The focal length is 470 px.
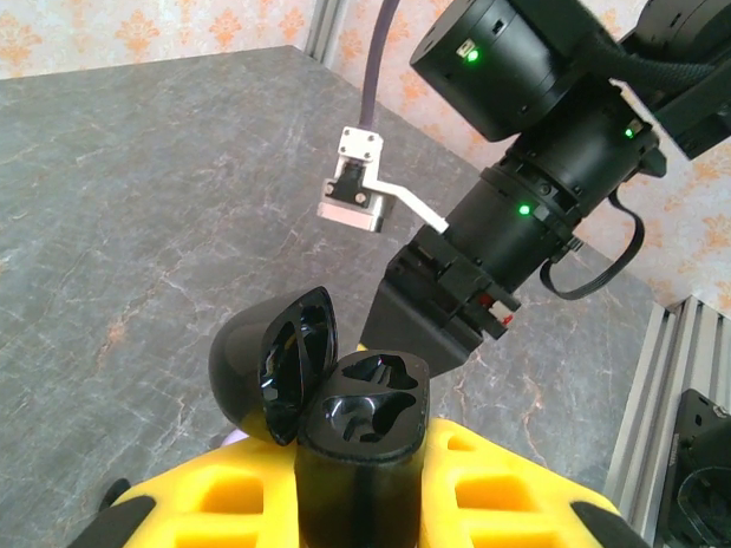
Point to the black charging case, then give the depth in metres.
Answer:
[358,423], 0.082 metres

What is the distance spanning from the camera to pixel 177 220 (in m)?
0.43

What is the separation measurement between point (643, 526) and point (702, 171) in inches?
17.98

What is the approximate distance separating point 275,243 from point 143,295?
0.14 m

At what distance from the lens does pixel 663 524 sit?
38.0 centimetres

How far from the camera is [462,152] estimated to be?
30.80 inches

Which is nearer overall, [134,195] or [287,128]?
[134,195]

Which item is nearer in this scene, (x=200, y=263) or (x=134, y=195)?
(x=200, y=263)

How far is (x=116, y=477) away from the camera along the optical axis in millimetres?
270

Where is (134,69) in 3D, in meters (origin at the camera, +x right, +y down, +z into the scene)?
(-0.297, -0.263, 0.586)

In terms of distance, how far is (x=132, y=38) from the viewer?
577 millimetres

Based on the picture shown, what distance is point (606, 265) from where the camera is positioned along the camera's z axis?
64.9 cm

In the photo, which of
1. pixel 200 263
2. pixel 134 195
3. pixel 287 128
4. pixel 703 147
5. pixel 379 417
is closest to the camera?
pixel 379 417

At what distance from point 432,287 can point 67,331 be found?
0.851 feet

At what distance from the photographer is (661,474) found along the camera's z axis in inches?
16.50

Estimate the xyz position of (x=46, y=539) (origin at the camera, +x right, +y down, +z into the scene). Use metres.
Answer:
(-0.169, 0.141, 0.240)

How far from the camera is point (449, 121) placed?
77.4 cm

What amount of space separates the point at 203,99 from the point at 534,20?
495mm
